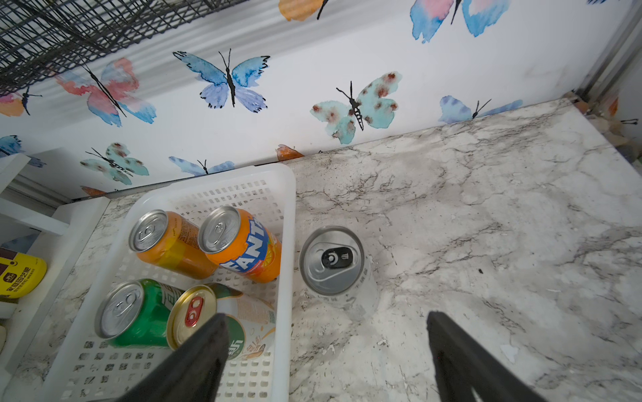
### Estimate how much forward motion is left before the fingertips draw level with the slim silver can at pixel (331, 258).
~8 centimetres

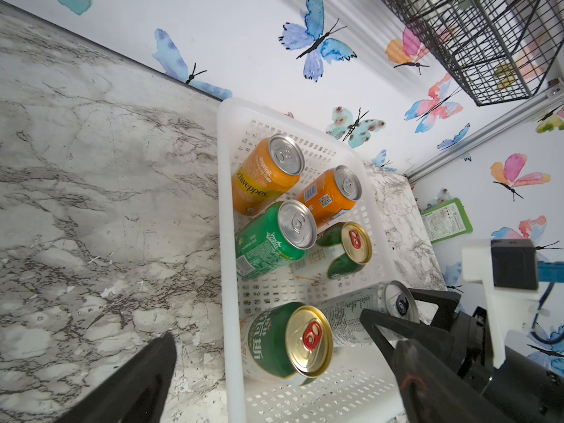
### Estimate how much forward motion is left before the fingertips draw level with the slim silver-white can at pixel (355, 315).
~11 centimetres

